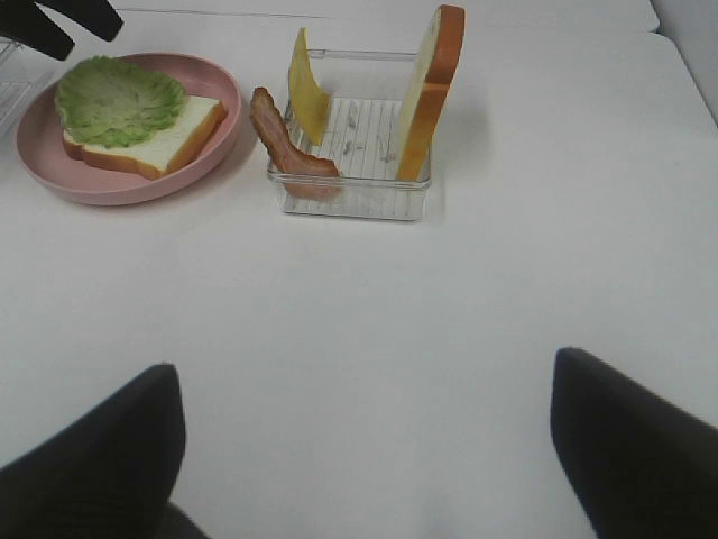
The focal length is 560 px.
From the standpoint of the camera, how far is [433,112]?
17.27 inches

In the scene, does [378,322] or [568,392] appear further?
[378,322]

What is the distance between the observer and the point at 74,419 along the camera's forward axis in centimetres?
37.0

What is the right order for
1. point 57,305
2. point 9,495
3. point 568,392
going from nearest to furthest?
1. point 9,495
2. point 568,392
3. point 57,305

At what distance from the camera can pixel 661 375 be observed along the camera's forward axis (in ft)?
1.268

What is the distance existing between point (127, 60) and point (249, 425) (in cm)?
42.2

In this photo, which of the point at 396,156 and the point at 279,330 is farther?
the point at 396,156

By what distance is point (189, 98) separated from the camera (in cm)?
55.5

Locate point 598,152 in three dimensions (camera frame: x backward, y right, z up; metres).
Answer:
(-0.534, 0.227, 0.092)

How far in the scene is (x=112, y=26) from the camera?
46.7 cm

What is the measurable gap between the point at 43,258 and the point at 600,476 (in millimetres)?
467

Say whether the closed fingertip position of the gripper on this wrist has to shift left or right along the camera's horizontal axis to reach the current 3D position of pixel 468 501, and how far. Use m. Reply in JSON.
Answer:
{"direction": "right", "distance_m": 0.065}

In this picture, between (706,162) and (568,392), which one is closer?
(568,392)

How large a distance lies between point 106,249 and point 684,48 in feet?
2.095

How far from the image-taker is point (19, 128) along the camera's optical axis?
517mm

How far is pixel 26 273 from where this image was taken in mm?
448

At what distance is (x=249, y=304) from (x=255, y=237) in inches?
2.71

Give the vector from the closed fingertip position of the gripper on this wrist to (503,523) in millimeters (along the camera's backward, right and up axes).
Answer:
(-206, 83, -127)

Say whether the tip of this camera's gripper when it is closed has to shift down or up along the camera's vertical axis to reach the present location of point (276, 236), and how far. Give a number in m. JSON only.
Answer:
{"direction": "up", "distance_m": 0.042}

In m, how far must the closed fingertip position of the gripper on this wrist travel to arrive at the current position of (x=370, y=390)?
0.268

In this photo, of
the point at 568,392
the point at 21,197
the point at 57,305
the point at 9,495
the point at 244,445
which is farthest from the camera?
the point at 21,197

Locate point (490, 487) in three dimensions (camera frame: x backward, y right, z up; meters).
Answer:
(-0.340, 0.079, -0.143)

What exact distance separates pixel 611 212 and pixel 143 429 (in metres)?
0.466

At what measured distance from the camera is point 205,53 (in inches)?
25.61

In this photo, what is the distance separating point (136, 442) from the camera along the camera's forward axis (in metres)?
0.096

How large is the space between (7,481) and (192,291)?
368mm

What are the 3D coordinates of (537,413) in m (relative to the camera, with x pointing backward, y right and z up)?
(-0.369, 0.117, -0.108)
